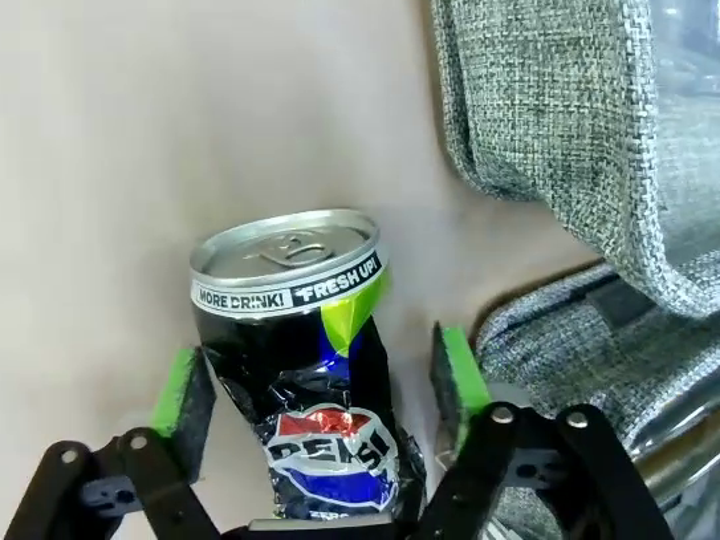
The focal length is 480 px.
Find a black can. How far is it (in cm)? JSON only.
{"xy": [296, 368], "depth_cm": 11.7}
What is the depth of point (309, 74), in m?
0.14
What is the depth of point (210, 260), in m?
0.13
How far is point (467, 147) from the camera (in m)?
0.15
